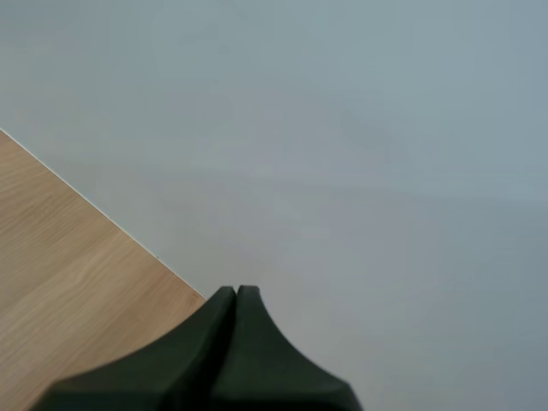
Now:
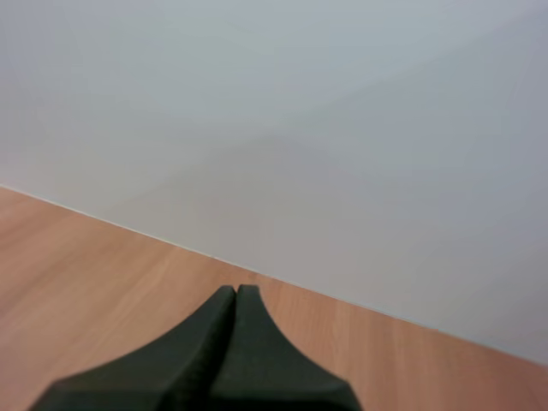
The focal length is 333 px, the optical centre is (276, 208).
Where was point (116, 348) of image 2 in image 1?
out of view
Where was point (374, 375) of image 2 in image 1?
out of view
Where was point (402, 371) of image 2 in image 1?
out of view
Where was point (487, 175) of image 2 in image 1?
out of view
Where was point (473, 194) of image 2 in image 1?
out of view
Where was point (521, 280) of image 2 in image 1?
out of view
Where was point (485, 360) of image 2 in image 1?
out of view
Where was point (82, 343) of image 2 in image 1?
out of view
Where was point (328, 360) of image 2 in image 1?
out of view
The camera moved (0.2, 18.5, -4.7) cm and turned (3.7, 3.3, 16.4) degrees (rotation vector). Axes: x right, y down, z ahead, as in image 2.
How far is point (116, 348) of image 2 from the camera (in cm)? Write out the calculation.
Same point in image 1: out of view, so can't triangulate
Depth ≈ 28.2 cm
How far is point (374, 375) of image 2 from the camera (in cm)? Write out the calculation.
Same point in image 1: out of view, so can't triangulate
Depth ≈ 34.3 cm
